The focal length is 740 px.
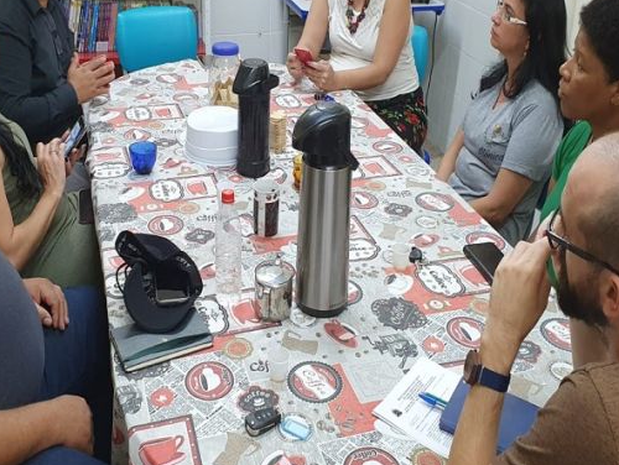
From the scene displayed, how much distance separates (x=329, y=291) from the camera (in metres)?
1.45

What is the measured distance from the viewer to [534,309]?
45.3 inches

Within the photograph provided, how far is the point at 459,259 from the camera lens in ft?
5.64

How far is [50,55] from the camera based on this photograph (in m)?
2.62

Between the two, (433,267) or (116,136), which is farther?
(116,136)

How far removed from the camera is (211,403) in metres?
1.25

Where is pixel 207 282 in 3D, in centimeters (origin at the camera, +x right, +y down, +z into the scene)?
(-22, 11, 158)

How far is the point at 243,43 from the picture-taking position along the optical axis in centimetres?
429

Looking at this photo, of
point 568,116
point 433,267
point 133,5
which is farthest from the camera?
point 133,5

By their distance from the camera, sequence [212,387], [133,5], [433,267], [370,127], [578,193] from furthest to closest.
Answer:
1. [133,5]
2. [370,127]
3. [433,267]
4. [212,387]
5. [578,193]

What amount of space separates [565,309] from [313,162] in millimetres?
521

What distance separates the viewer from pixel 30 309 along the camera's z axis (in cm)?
150

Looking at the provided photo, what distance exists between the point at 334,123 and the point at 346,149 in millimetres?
58

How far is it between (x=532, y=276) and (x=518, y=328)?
0.27ft

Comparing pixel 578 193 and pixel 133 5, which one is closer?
pixel 578 193

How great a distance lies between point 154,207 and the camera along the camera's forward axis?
1.89m

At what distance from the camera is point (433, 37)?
4198 mm

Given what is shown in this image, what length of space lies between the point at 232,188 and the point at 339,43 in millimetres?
1363

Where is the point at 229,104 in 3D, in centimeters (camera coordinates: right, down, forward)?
(-27, -43, 244)

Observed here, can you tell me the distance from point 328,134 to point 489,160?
3.92 ft

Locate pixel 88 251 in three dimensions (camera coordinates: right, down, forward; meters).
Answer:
(-0.64, 0.06, 2.10)

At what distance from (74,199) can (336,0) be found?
4.84 feet

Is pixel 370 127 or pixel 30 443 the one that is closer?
pixel 30 443
